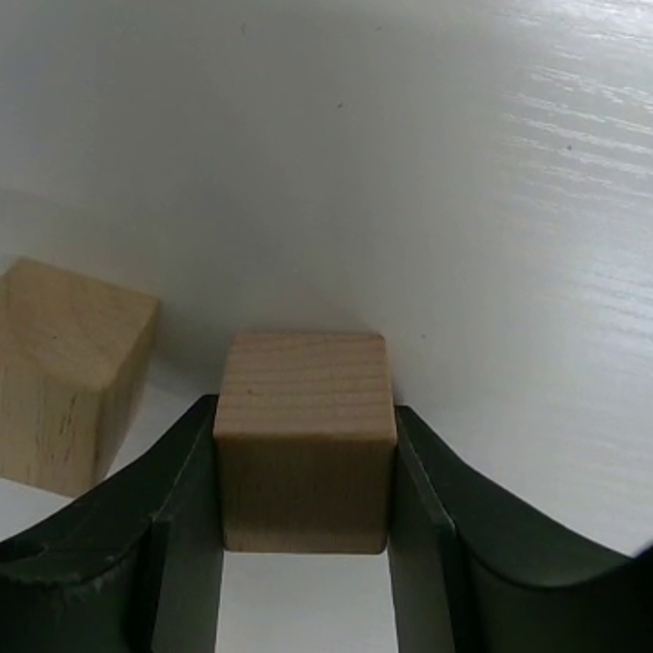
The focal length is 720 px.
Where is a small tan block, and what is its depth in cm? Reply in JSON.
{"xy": [42, 362], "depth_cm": 11.9}
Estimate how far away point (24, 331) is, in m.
0.123
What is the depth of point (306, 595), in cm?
18.7
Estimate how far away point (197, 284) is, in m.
0.139
